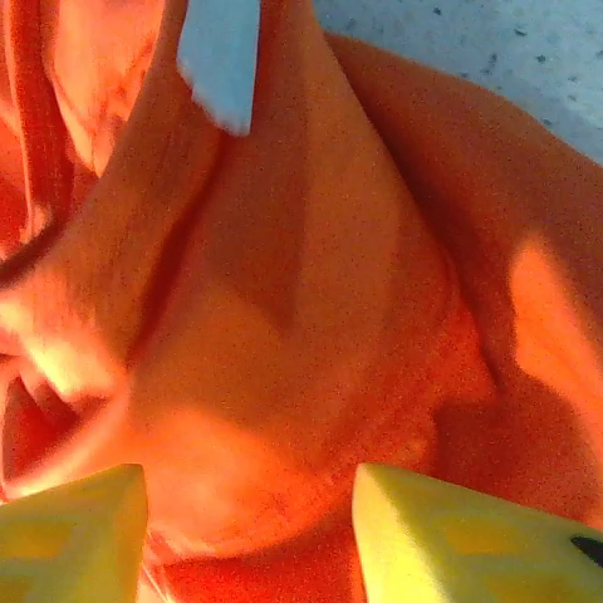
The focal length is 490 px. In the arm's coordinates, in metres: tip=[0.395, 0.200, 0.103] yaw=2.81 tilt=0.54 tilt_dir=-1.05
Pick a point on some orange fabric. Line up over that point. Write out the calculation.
Orange fabric: pixel (387, 277)
Going straight down, the gripper lands at: (304, 430)
Offset right in the picture ≈ 0.017 m
Offset up in the picture ≈ 0.037 m
Picture right, in the arm's axes = (cos(yaw), sin(yaw)) = (cos(2.81), sin(2.81)) = (-0.946, 0.326)
Picture up, in the arm's axes = (-sin(yaw), cos(yaw)) = (-0.326, -0.946)
Move = offset right × picture right + offset up × picture up = 0.017 × (-0.946, 0.326) + 0.037 × (-0.326, -0.946) = (-0.028, -0.029) m
Goal = tip + move = (0.395, 0.200) + (-0.028, -0.029) = (0.367, 0.171) m
Distance to move = √((-0.028)² + (-0.029)²) = 0.040 m
Lined up already (within 0.02 m)? 0.040 ≥ 0.02, so no
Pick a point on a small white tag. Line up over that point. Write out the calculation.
Small white tag: pixel (217, 50)
Going straight down, the gripper lands at: (304, 430)
Offset right in the picture ≈ -0.008 m
Offset up in the picture ≈ 0.083 m
Picture right, in the arm's axes = (cos(yaw), sin(yaw)) = (cos(2.81), sin(2.81)) = (-0.946, 0.326)
Picture up, in the arm's axes = (-sin(yaw), cos(yaw)) = (-0.326, -0.946)
Move = offset right × picture right + offset up × picture up = -0.008 × (-0.946, 0.326) + 0.083 × (-0.326, -0.946) = (-0.019, -0.081) m
Goal = tip + move = (0.395, 0.200) + (-0.019, -0.081) = (0.376, 0.119) m
Distance to move = √((-0.019)² + (-0.081)²) = 0.083 m
Lined up already (within 0.02 m)? 0.083 ≥ 0.02, so no
